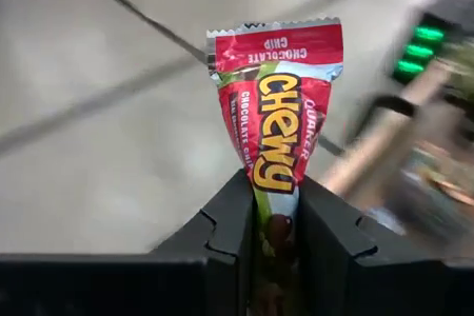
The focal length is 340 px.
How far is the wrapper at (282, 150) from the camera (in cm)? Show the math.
True size ≈ 6.6 cm
Opposite edges: (273, 23), (290, 261)
Apparent size = √((290 - 273)² + (261 - 23)²) = 239 px
Distance from the camera = focal length × true size / apparent size = 340 × 6.6 / 239 = 9.4 cm
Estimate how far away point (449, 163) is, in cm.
53.1
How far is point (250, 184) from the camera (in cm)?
9.2
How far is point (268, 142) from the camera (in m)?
0.089
